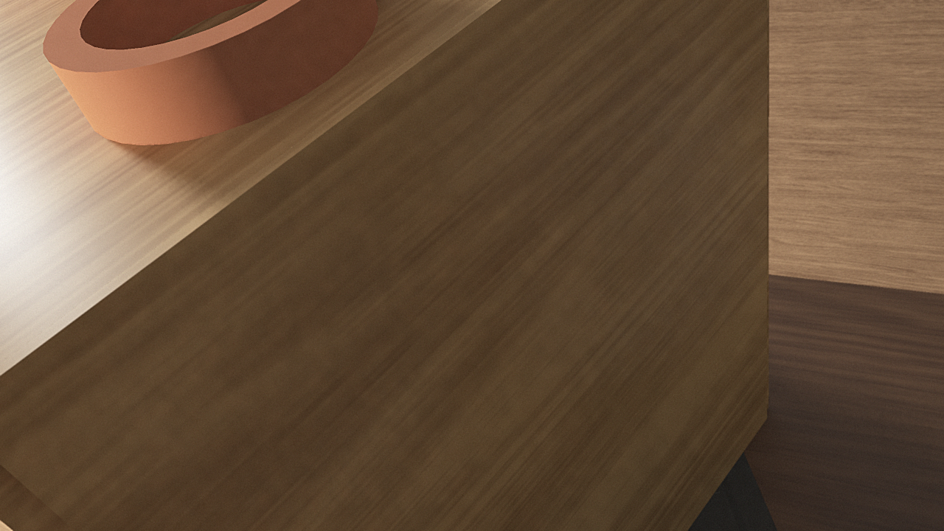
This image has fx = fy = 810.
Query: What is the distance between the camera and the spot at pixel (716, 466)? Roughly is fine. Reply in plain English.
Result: Estimated at 53 cm.
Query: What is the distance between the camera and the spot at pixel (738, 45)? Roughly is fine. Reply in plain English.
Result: Estimated at 36 cm.
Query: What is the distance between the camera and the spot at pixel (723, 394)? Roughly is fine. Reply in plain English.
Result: Estimated at 50 cm.
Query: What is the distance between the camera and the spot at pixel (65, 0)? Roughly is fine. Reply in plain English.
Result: Estimated at 35 cm.
